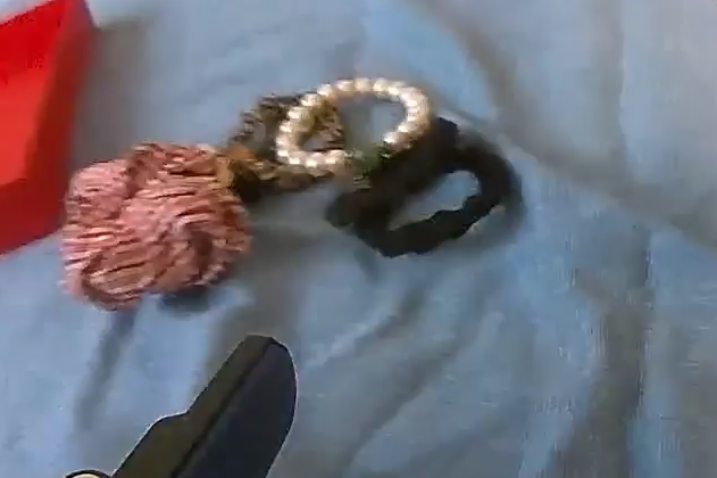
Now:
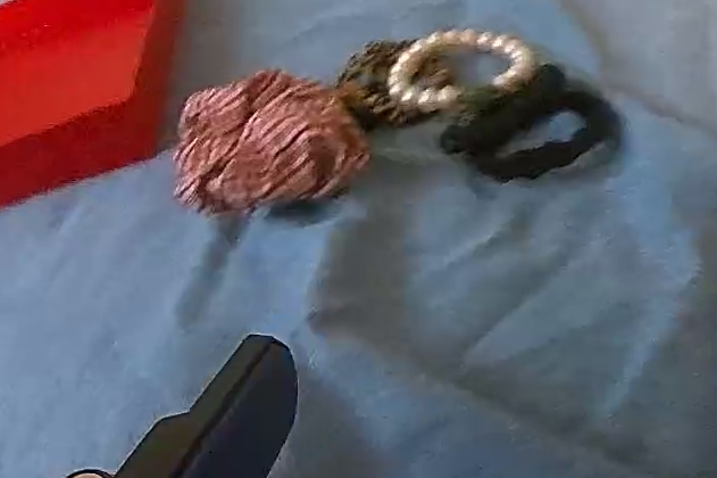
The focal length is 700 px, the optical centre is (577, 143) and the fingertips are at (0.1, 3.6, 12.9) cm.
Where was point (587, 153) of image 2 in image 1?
[481, 220]
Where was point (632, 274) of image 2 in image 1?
[529, 364]
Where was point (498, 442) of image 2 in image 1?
out of view
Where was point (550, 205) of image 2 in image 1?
[442, 283]
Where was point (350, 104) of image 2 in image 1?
[238, 172]
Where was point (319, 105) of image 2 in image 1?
[199, 183]
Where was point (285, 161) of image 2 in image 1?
[164, 249]
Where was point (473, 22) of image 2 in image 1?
[368, 68]
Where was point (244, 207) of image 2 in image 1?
[130, 299]
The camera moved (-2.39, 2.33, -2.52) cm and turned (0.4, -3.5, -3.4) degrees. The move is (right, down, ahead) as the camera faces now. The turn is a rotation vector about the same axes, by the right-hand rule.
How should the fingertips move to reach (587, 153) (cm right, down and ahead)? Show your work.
Match in image 1: (481, 220)
Lens distortion: small
With the camera's turn undone = (481, 220) rotated by (-0.4, 3.5, 3.4) degrees = (520, 220)
Shift in x = 520 − 587 = -67 px
Pixels from centre = 520 − 577 = -57 px
Depth = (focal length × move right − pixels from centre × move ahead) / shift = (700 × (-2.39) − (-57) × (-2.52)) / (-67) = (-1673 − 143.64) / (-67) = -1816.64 / (-67) = 27.1 cm
Right of the camera = (x − centre x) × depth / focal length = (587 − 577) × 27.1 / 700 = 0.4 cm
Down from the camera = (y − centre y) × depth / focal length = (153 − 143) × 27.1 / 700 = 0.4 cm
From the fingertips = (right, down, depth) − fingertips = (0.4, 0.4, 27.1) − (0.1, 3.6, 12.9) = (0.3, -3.2, 14.2) cm
Between the fingers? no
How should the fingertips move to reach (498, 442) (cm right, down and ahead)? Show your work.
Match in image 1: out of view, so can't triangulate
Estimated depth ≈ 17.4 cm
Right of the camera ≈ -2.1 cm
Down from the camera ≈ 7.9 cm
From the fingertips = (right, down, depth) − fingertips = (-2.1, 7.9, 17.4) − (0.1, 3.6, 12.9) = (-2.2, 4.3, 4.5) cm
Between the fingers? no
